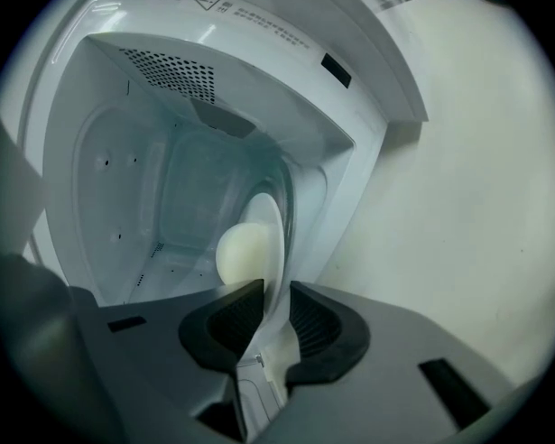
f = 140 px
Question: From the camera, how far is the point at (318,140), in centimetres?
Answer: 9.0 centimetres from the camera.

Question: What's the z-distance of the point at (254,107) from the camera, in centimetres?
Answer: About 8.0 centimetres.

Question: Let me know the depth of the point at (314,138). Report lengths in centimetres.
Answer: Maybe 9.1 centimetres.

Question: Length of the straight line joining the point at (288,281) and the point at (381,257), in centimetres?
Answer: About 8.0 centimetres apart.

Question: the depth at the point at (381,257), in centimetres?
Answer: It's roughly 9.2 centimetres from the lens.

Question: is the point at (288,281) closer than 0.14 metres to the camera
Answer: yep

